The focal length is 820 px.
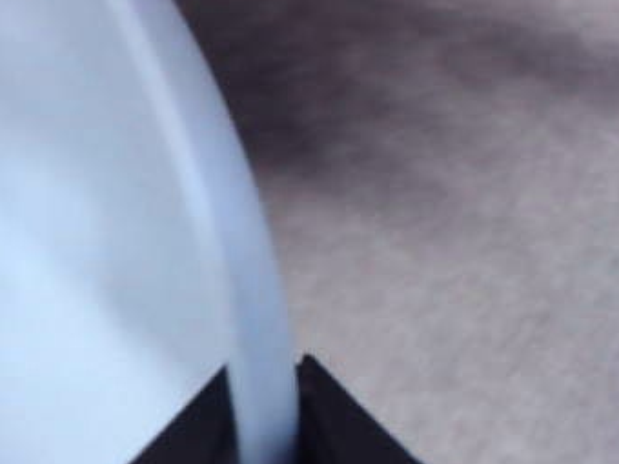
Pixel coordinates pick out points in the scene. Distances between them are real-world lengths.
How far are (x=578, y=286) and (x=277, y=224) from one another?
7.2cm

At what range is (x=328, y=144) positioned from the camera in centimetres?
19.7

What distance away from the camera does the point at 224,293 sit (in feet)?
0.33

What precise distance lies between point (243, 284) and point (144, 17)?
3.8 centimetres

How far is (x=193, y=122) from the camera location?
0.11m

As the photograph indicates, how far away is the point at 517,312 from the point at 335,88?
0.222 ft

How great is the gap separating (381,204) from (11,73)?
0.09m

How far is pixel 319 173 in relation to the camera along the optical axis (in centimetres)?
19.9

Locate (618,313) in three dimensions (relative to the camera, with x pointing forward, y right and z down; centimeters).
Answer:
(19.1, 7.0, 1.9)

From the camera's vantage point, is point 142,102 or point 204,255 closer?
point 204,255

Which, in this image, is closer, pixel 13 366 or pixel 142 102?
pixel 142 102

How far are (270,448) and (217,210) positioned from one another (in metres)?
0.03

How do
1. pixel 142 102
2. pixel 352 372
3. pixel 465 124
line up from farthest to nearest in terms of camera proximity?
pixel 352 372
pixel 465 124
pixel 142 102

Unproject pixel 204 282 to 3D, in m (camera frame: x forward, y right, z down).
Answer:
(0.152, -0.019, 0.009)

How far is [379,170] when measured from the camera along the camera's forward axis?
19.5 cm

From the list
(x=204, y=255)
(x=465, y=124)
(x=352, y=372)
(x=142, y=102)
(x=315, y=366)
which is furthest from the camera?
(x=352, y=372)

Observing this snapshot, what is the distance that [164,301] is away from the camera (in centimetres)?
16.5

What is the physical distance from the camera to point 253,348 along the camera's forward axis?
0.10 meters

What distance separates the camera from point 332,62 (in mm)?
190

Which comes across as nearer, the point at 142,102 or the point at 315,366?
the point at 315,366

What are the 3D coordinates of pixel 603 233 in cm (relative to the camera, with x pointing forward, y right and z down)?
(18.7, 6.5, 0.0)

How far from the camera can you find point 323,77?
19.2 cm
